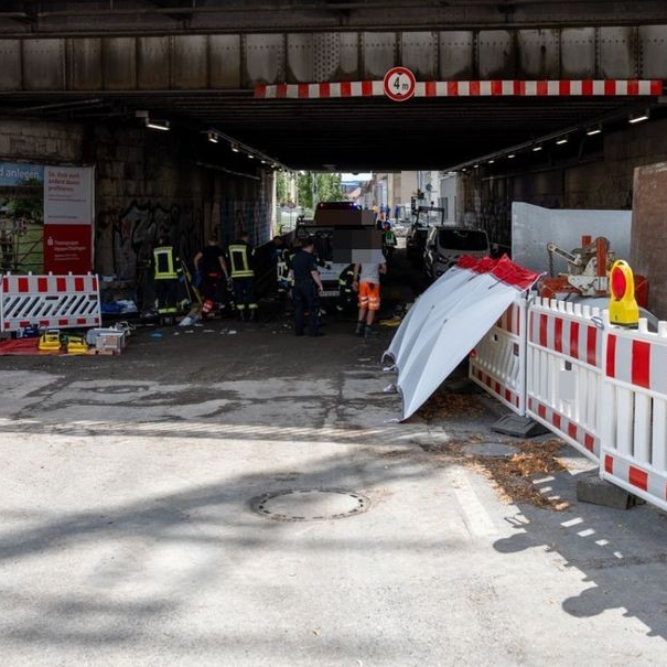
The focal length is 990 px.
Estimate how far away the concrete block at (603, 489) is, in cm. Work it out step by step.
Opposite edges: (575, 485), (634, 496)
True size ≈ 38.4 cm
Apparent size = √((634 − 575)² + (496 − 485)²) = 60 px
Distance from the camera = focal length × true size ÷ apparent size = 990 × 38.4 ÷ 60 = 633.6 cm
